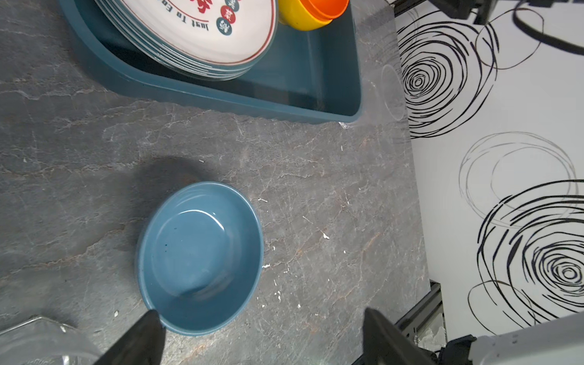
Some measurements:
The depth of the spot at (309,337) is 36.0 cm.
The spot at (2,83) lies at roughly 15.5 cm from the camera.
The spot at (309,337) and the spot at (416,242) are 41.5 cm apart.
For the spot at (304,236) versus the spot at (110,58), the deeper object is the spot at (304,236).
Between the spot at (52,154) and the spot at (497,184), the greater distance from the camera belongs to the spot at (497,184).
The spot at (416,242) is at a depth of 66.8 cm.
